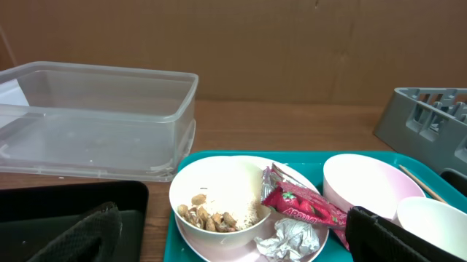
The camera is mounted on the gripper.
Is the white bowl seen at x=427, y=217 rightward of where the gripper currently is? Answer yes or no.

yes

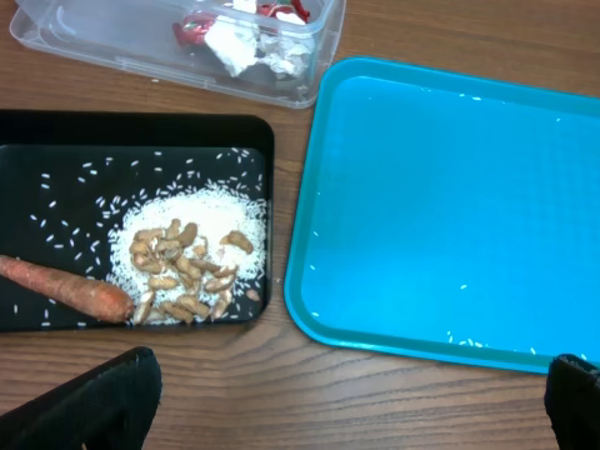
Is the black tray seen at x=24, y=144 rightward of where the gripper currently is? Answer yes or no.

no

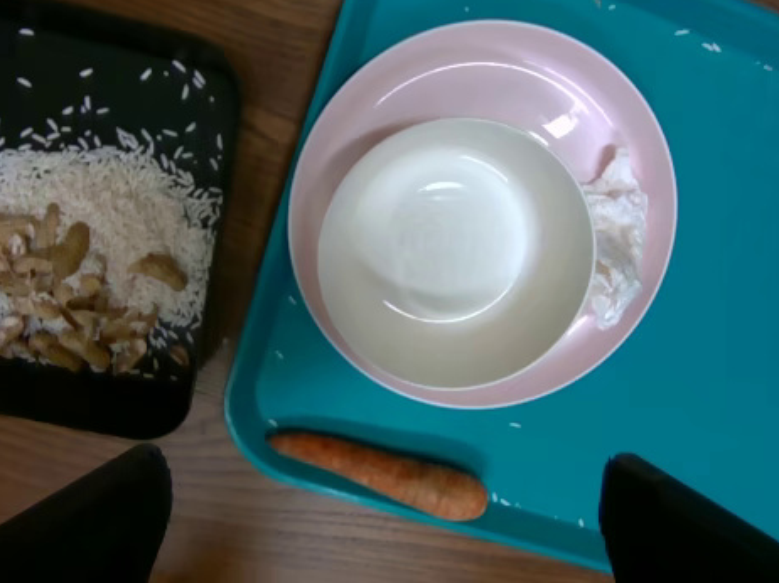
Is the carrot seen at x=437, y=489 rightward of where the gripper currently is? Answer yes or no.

yes

